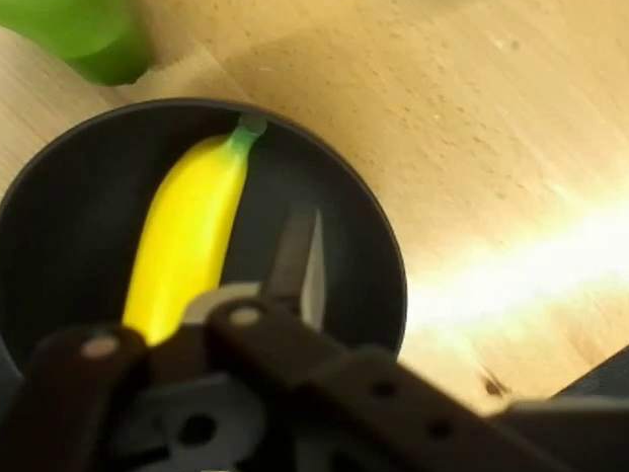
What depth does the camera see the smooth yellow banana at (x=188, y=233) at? The depth is 34.2 cm.
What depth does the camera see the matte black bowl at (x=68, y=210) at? The depth is 36.3 cm.
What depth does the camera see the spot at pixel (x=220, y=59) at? The depth is 34.8 cm.
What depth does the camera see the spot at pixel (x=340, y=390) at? The depth is 8.7 cm.
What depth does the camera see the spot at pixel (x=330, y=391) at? The depth is 8.7 cm.
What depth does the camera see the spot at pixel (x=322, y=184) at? The depth is 35.7 cm.
